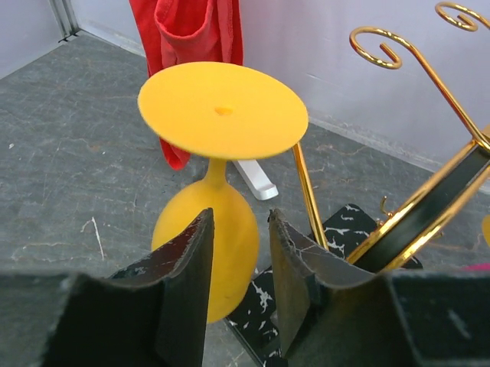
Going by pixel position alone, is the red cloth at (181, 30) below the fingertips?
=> No.
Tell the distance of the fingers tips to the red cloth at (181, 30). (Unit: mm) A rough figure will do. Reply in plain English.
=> Something like 163 millimetres.
